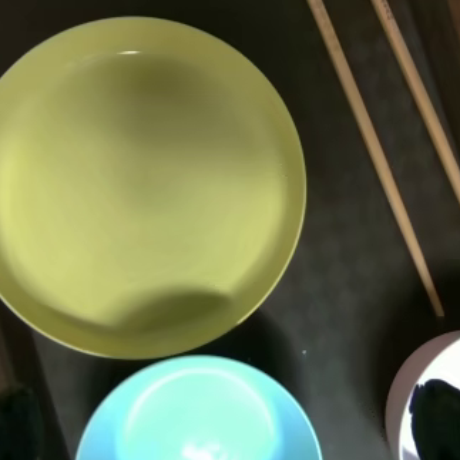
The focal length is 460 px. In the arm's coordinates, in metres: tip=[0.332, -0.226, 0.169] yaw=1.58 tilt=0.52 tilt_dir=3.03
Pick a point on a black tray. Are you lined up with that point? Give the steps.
Black tray: pixel (343, 319)
Going straight down, the gripper lands at: (199, 321)
Error right in the image ≈ 0.084 m
Error up in the image ≈ 0.000 m
Image right, in the arm's axes = (cos(yaw), sin(yaw)) = (cos(1.58), sin(1.58)) = (-0.009, 1.000)
Image up, in the arm's axes = (-sin(yaw), cos(yaw)) = (-1.000, -0.009)
Move = error right · image right + error up · image up = 0.084 · (-0.009, 1.000) + 0.000 · (-1.000, -0.009) = (-0.001, 0.084) m
New position = tip + move = (0.332, -0.226) + (-0.001, 0.084) = (0.331, -0.142) m
Length of the move = √((-0.001)² + 0.084²) = 0.084 m
Lined up (within 0.02 m)? 0.084 ≥ 0.02, so no
